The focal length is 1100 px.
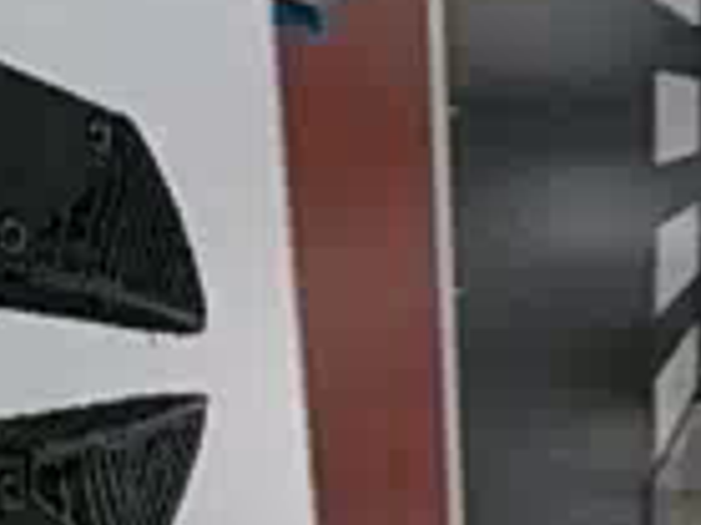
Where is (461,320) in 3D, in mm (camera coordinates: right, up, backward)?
(341, -176, -3315)

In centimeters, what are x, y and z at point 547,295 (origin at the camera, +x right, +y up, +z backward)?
(77.5, -12.7, -425.2)

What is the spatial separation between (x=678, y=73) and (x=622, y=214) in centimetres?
217.6

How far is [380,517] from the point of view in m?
2.74

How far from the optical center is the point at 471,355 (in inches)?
134.72

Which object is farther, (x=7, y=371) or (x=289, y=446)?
(x=289, y=446)

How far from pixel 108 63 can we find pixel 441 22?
9.070 ft

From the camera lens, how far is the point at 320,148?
8.014 feet

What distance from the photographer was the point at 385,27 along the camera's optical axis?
276.9cm

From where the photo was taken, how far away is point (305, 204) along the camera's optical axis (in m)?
2.39

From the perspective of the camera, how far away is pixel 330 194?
8.179 ft

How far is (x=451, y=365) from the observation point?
3.25 meters

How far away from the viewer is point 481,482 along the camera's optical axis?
3.50 meters

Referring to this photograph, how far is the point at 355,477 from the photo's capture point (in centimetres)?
261.9

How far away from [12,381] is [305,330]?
198.0 cm

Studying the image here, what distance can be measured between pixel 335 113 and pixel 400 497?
103.1cm

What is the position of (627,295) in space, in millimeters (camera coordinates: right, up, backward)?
(1506, -172, -5808)

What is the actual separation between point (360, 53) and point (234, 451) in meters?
2.19

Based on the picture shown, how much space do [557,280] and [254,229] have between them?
13.033 ft
